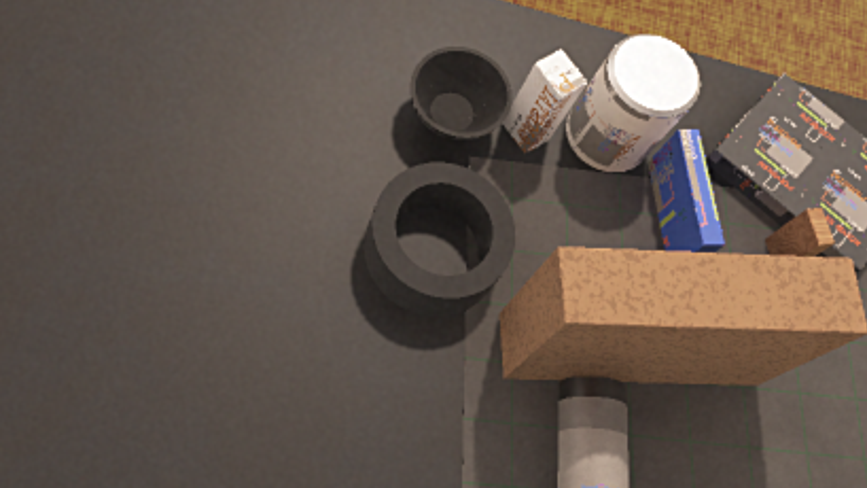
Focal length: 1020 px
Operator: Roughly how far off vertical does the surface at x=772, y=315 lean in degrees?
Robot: 90 degrees
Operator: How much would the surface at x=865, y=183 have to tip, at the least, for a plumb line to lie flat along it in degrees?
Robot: 90 degrees
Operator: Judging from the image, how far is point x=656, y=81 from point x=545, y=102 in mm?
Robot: 84mm
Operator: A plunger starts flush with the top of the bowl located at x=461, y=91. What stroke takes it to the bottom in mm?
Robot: 37mm
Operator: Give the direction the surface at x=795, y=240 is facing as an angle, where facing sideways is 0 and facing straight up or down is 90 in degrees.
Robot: 0 degrees
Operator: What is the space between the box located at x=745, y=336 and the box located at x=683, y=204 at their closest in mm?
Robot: 40mm
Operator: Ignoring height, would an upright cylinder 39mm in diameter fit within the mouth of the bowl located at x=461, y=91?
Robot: Yes
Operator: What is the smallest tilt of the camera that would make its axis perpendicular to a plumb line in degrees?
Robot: 66 degrees
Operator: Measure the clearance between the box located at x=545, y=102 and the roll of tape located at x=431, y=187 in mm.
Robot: 68mm
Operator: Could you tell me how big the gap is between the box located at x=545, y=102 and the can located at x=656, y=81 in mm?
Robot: 15mm
